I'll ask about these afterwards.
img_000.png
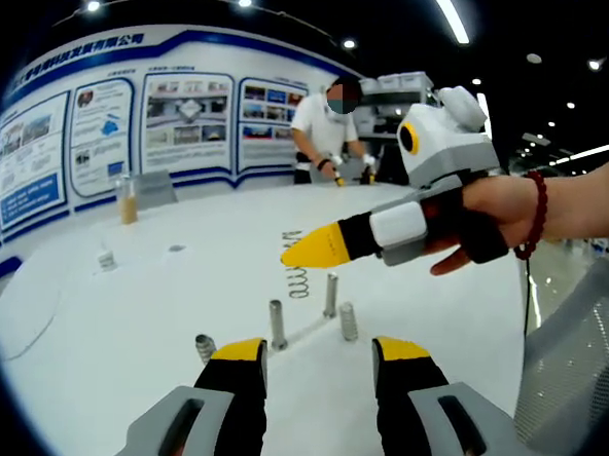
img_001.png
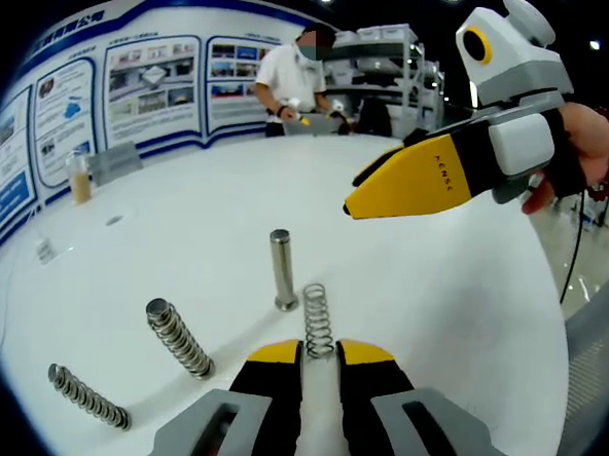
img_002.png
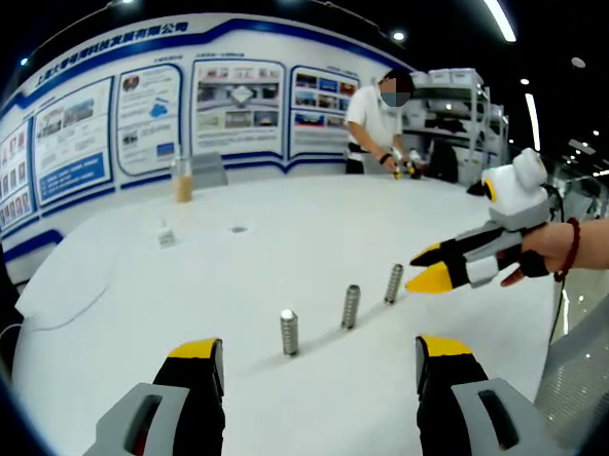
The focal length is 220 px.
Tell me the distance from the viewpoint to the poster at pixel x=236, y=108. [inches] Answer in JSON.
{"answer_in": 72.3}
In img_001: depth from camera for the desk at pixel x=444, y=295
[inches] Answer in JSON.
{"answer_in": 5.7}
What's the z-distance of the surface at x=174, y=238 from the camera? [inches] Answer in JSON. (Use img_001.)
{"answer_in": 9.0}
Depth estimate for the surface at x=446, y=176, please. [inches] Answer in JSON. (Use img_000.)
{"answer_in": 4.8}
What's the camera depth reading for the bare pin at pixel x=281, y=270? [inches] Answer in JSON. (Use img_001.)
{"answer_in": 5.1}
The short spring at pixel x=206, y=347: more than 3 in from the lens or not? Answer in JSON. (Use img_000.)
{"answer": true}
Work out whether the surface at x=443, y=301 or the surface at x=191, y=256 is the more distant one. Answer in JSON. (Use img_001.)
{"answer": "surface at x=191, y=256"}
